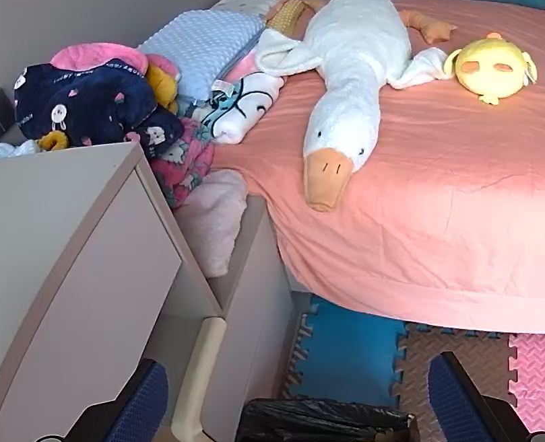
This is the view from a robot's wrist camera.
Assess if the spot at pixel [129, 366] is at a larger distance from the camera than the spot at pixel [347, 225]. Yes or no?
No.
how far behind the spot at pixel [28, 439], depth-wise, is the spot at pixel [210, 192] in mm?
That's about 476 millimetres.
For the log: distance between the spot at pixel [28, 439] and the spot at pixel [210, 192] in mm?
About 531 millimetres, straight-line.
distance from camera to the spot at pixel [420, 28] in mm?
Around 1133 millimetres.
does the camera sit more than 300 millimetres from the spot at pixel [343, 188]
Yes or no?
Yes.
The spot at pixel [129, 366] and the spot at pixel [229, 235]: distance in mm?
I get 331 millimetres.
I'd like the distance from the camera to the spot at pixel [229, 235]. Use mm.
693 millimetres or so.
